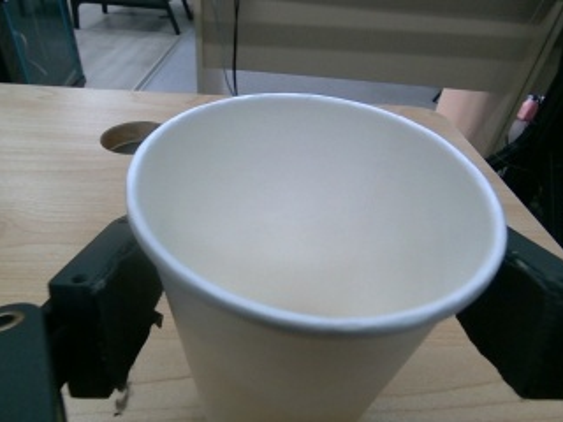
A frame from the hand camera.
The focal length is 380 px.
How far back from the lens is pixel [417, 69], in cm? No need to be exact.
It's roughly 140 cm from the lens.
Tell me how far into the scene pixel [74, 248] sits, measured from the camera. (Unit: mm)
Looks like 178 mm.
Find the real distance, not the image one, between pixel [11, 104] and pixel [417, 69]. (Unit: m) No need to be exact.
Around 1.38 m.
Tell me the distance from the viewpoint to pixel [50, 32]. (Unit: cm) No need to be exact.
Looks like 163 cm.
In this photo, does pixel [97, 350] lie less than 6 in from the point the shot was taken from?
yep
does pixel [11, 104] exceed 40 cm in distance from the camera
nope
